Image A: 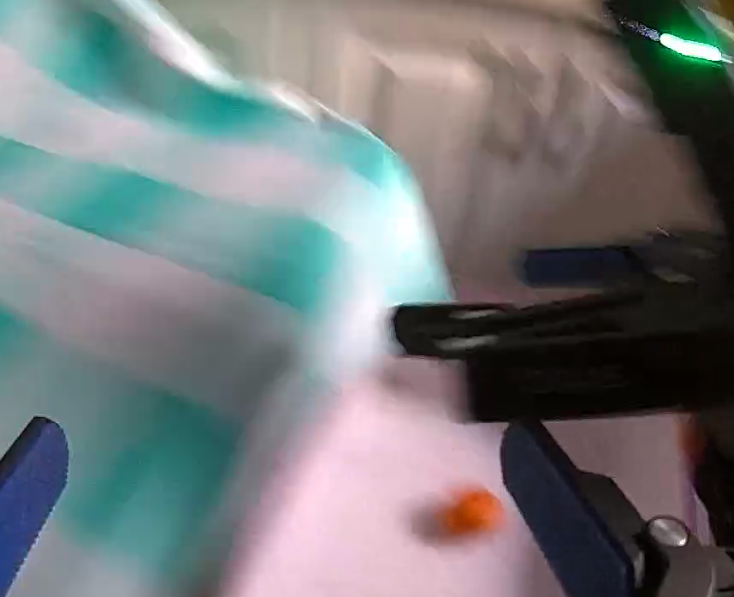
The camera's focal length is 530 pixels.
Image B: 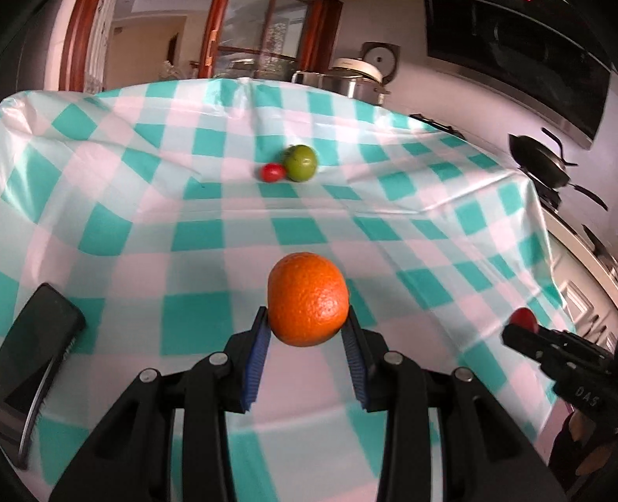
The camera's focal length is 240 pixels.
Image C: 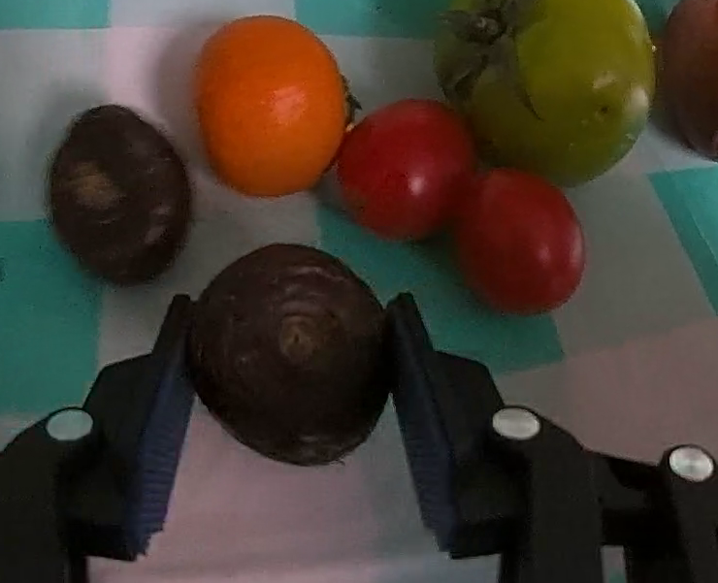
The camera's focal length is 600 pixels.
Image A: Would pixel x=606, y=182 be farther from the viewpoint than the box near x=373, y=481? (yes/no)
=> Yes
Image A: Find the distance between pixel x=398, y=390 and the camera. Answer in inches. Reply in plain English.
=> 17.6 inches or so.
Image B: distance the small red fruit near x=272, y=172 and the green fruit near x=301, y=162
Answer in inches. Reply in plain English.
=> Estimated: 1.9 inches.
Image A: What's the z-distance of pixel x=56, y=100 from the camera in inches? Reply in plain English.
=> Maybe 11.3 inches.
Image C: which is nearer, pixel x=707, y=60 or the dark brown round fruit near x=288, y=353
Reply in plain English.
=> The dark brown round fruit near x=288, y=353, it seems.
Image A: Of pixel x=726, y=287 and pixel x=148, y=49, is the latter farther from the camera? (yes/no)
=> Yes
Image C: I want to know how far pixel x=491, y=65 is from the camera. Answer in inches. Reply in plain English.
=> Estimated at 5.5 inches.
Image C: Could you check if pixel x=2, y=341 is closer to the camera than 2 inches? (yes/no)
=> No
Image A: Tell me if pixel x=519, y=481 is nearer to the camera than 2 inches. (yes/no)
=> No
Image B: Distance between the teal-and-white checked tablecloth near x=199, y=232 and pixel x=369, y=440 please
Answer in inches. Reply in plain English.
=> Somewhere around 9.7 inches.
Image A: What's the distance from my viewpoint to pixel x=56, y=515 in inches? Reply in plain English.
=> The depth is 4.5 inches.
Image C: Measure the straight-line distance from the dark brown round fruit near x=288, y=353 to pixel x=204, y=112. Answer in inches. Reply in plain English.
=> It's about 2.5 inches.
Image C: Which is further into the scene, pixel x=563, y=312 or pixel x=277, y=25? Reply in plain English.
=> Probably pixel x=563, y=312.
